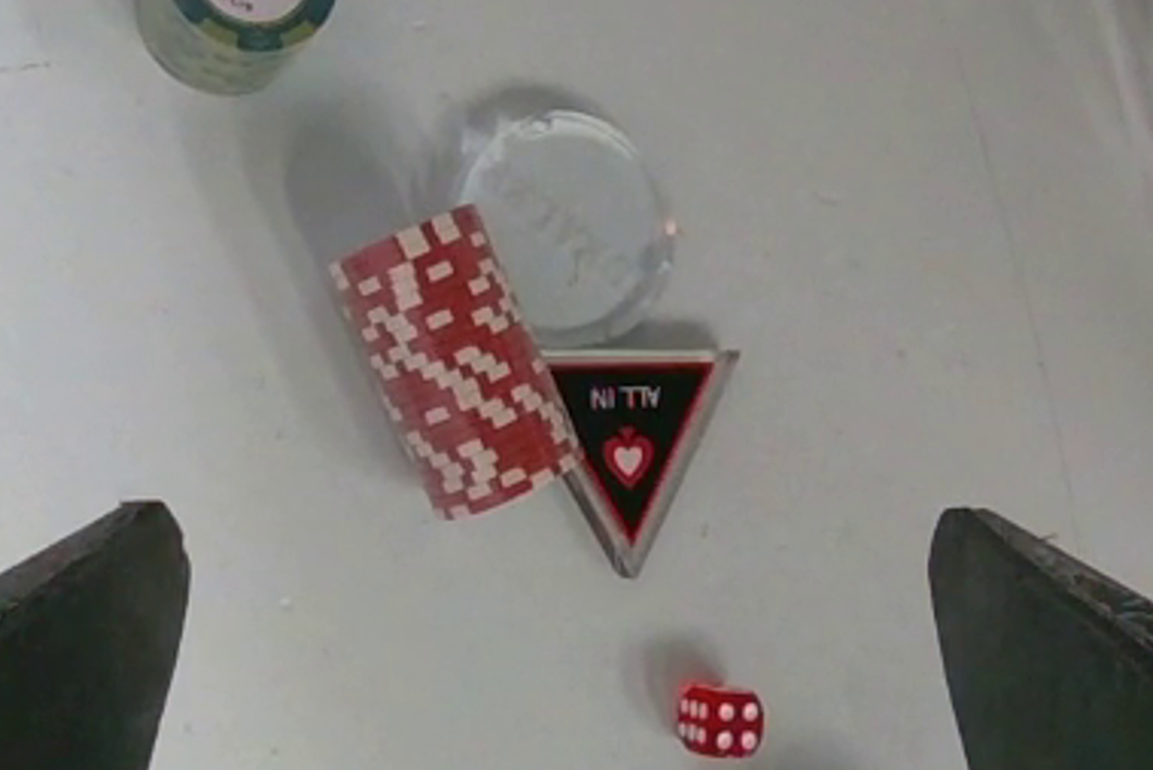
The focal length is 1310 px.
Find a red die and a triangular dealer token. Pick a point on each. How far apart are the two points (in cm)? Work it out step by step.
Red die: pixel (722, 710), depth ≈ 35.3 cm
Triangular dealer token: pixel (640, 397), depth ≈ 35.6 cm
Difference across the image ≈ 8.7 cm
Depth difference = 35.6 - 35.3 = 0.3 cm
Total distance = sqrt(difference across the image^2 + depth difference^2) = sqrt(8.7^2 + 0.3^2) = 8.7 cm
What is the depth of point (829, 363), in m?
0.391
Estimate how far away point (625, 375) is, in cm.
35.5
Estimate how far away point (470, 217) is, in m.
0.309
